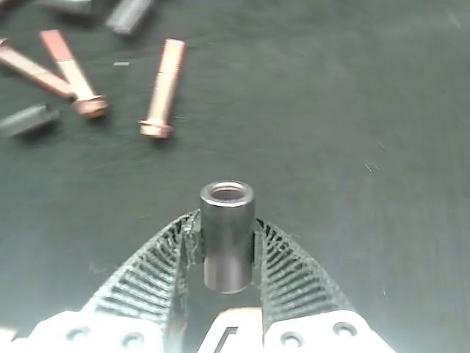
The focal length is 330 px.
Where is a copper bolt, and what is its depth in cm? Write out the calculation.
Pixel: (162, 87)
Edges: (152, 137), (169, 39)
Apparent size = sqrt((169 - 152)**2 + (137 - 39)**2) = 99 px
Actual size ~ 8.1 cm
Depth = focal length * actual size / apparent size = 330 * 8.1 / 99 = 27.0 cm
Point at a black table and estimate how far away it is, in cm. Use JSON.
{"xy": [352, 133], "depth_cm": 25.6}
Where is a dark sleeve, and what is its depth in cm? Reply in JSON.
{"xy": [228, 249], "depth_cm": 11.8}
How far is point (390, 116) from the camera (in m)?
0.25
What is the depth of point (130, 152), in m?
0.28
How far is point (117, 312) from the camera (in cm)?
8.3
